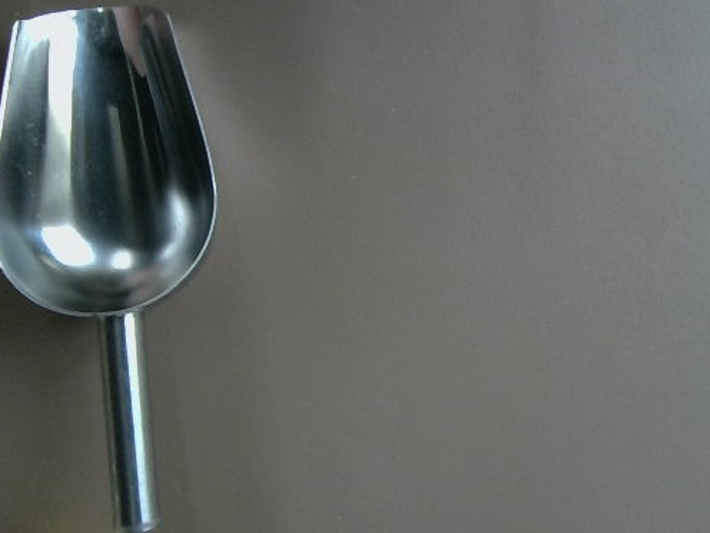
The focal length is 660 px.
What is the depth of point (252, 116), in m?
0.331
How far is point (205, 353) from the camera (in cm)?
33.7
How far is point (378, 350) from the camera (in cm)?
34.6
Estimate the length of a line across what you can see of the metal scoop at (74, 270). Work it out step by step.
True size ≈ 8.1 cm
Endpoints: (2, 270), (195, 270)
Size in the image = 195 − 2 = 193 px
